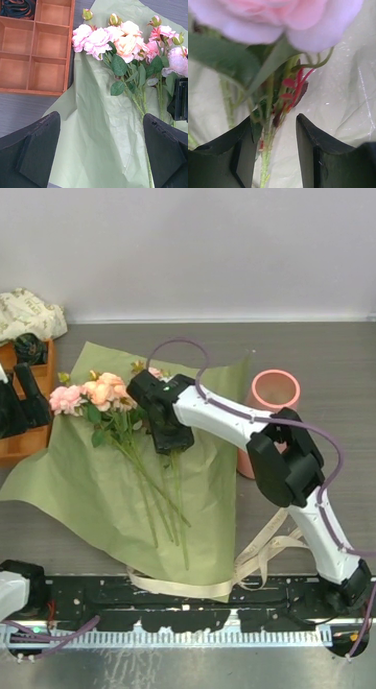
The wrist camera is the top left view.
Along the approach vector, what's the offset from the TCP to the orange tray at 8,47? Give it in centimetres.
28.1 cm
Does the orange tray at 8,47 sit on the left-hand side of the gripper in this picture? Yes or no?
Yes
